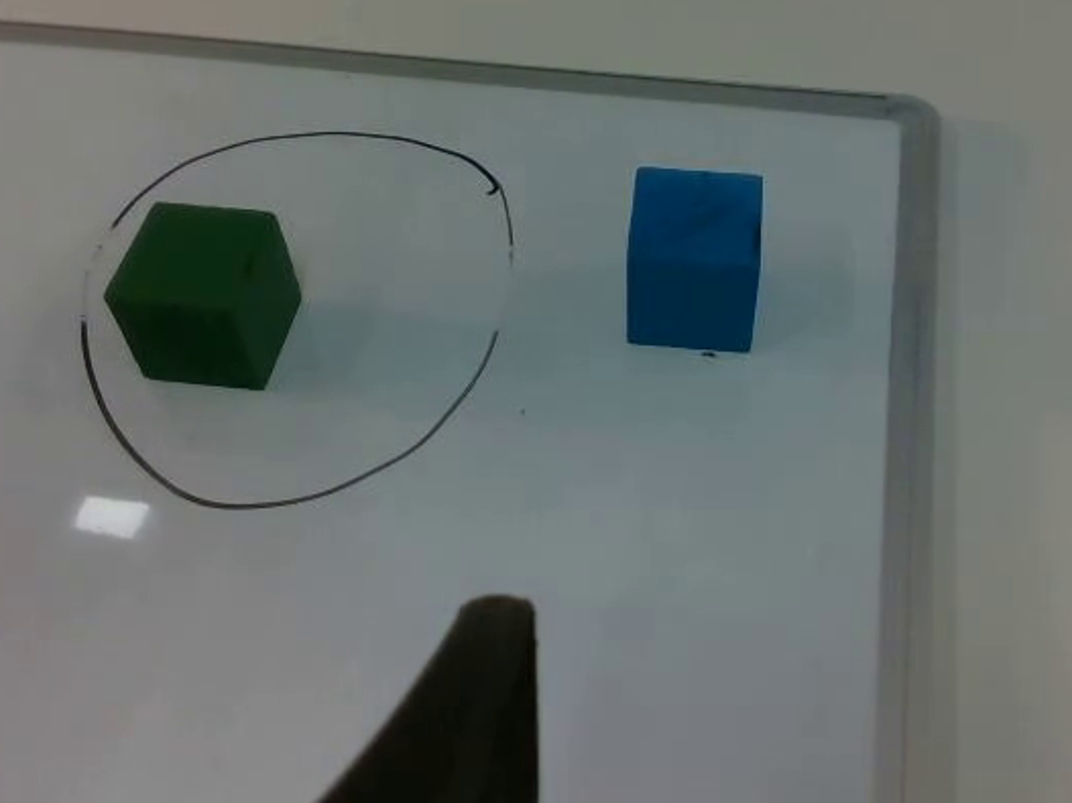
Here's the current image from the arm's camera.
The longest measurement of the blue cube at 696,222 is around 67mm.
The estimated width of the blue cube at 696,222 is 47mm.
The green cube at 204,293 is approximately 71mm in width.
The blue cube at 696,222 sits 454mm from the camera.
